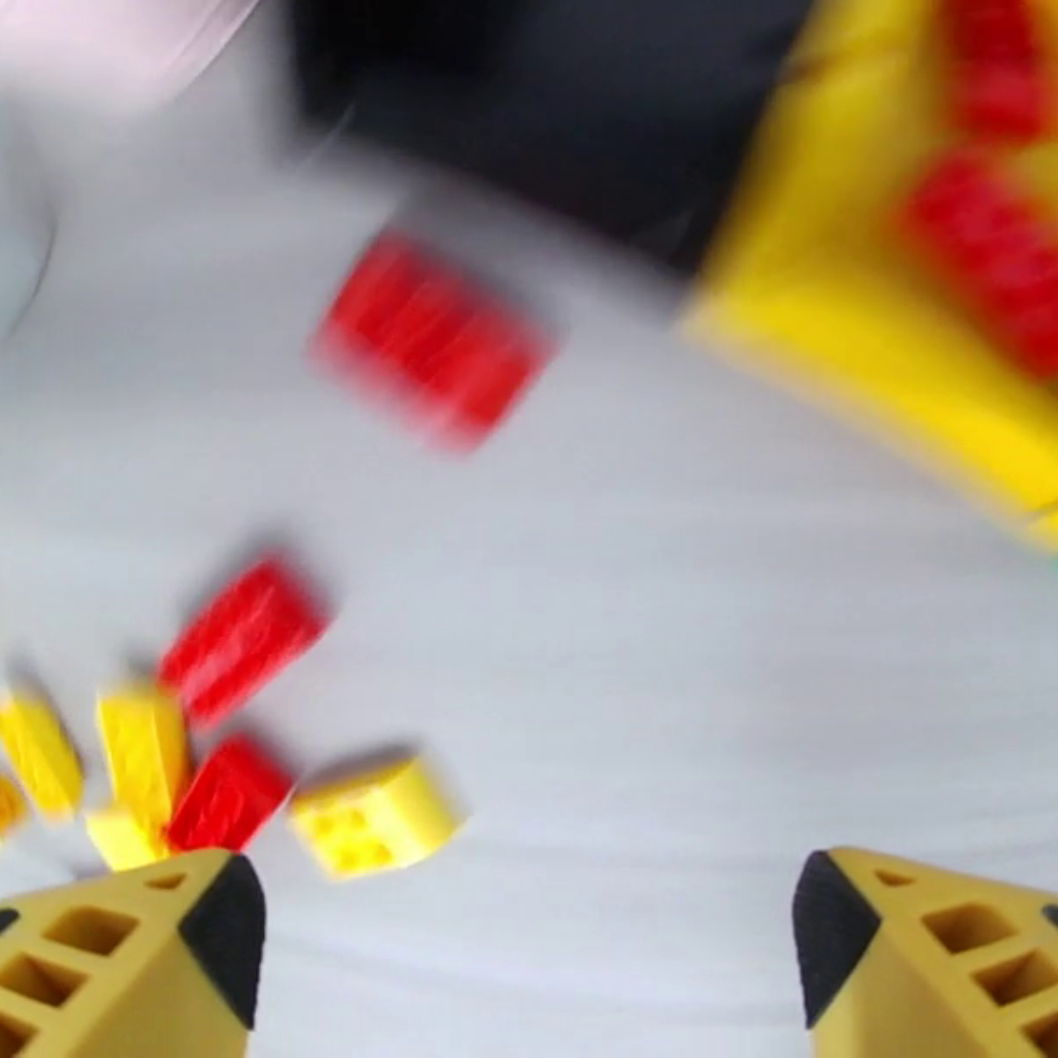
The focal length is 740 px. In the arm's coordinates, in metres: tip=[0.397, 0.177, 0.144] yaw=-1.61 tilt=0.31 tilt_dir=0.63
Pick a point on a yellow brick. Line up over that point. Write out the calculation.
Yellow brick: at (380, 820)
Spot straight below the gripper: (637, 600)
Gap right in the picture ≈ -0.082 m
Gap up in the picture ≈ -0.078 m
Picture right, in the arm's axes = (cos(yaw), sin(yaw)) = (cos(-1.61), sin(-1.61)) = (-0.039, -0.999)
Picture up, in the arm's axes = (-sin(yaw), cos(yaw)) = (0.999, -0.039)
Move = gap right × picture right + gap up × picture up = -0.082 × (-0.039, -0.999) + (-0.078) × (0.999, -0.039) = (-0.075, 0.085) m
Target = tip + move = (0.397, 0.177) + (-0.075, 0.085) = (0.322, 0.262) m
Length of the move = √((-0.075)² + 0.085²) = 0.113 m
Lined up before moving (within 0.02 m)? 0.113 ≥ 0.02, so no
